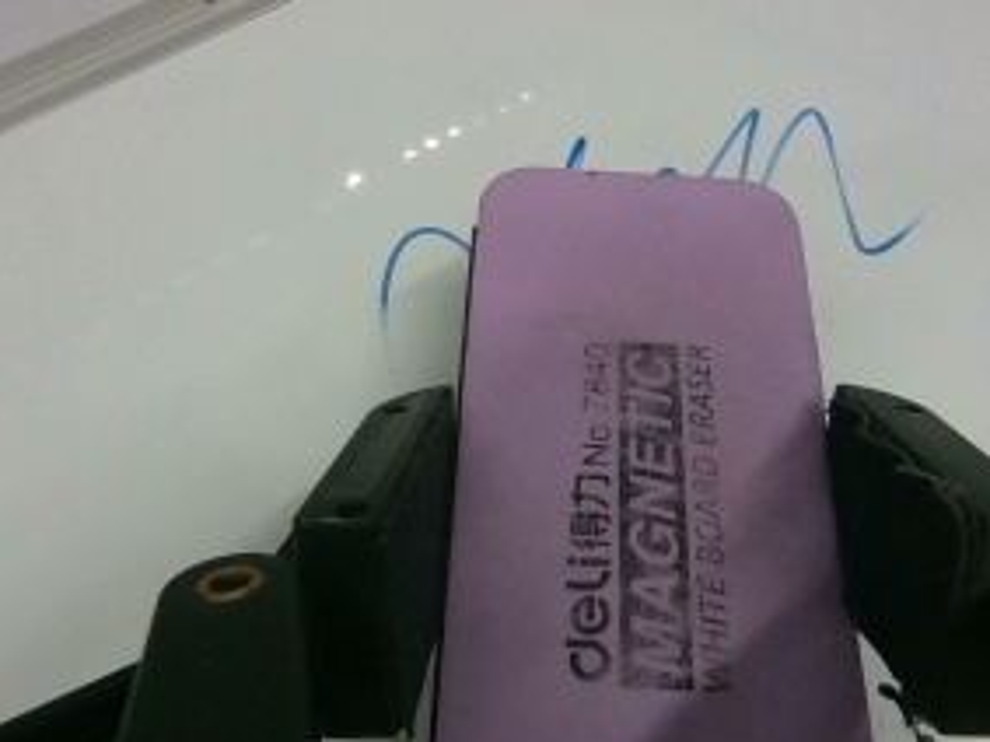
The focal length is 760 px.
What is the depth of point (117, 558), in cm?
12.3
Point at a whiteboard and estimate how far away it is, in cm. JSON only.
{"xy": [120, 351], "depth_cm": 13.9}
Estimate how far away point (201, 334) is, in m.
0.141
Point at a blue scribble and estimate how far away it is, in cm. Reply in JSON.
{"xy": [746, 131], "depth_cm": 16.7}
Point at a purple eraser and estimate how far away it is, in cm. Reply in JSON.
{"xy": [655, 715], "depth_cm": 7.7}
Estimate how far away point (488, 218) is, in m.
0.104
